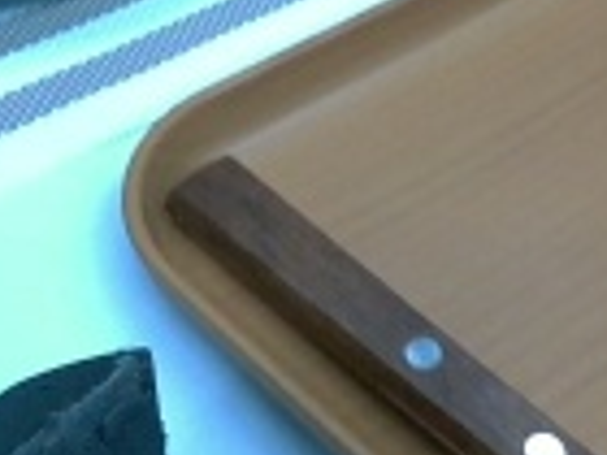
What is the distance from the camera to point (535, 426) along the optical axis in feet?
0.490

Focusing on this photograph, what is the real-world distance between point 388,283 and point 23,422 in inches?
4.49

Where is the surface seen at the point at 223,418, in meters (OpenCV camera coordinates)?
(-0.013, 0.033, 0.168)

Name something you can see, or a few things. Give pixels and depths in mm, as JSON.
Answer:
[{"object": "wooden handle", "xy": [492, 413], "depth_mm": 152}]

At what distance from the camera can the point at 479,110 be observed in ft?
0.708

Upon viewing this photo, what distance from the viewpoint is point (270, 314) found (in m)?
0.180

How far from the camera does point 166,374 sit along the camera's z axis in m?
0.175

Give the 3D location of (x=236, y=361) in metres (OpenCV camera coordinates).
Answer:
(-0.011, 0.024, 0.175)

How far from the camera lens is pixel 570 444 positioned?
5.74 inches

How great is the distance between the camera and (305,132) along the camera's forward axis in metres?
0.212

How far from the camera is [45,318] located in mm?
185

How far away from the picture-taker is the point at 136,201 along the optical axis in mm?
188

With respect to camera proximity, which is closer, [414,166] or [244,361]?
[244,361]

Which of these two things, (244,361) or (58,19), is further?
(58,19)
